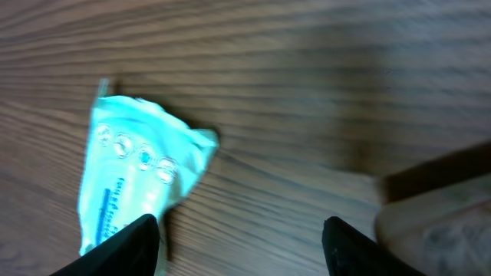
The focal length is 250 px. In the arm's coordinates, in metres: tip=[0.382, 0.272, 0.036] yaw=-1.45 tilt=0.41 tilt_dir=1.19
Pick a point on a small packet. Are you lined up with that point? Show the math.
Small packet: at (149, 154)
Spot straight below the gripper: (271, 185)
Gap right in the picture ≈ -0.061 m
Gap up in the picture ≈ 0.015 m
Picture right, in the arm's axes = (cos(yaw), sin(yaw)) = (cos(-1.45), sin(-1.45)) = (0.121, -0.993)
Picture up, in the arm's axes = (-sin(yaw), cos(yaw)) = (0.993, 0.121)
Move = gap right · picture right + gap up · picture up = -0.061 · (0.121, -0.993) + 0.015 · (0.993, 0.121) = (0.008, 0.062) m
Goal = tip + move = (0.382, 0.272) + (0.008, 0.062) = (0.390, 0.334) m
Length of the move = √(0.008² + 0.062²) = 0.063 m
Lined up (within 0.02 m)? 0.063 ≥ 0.02, so no
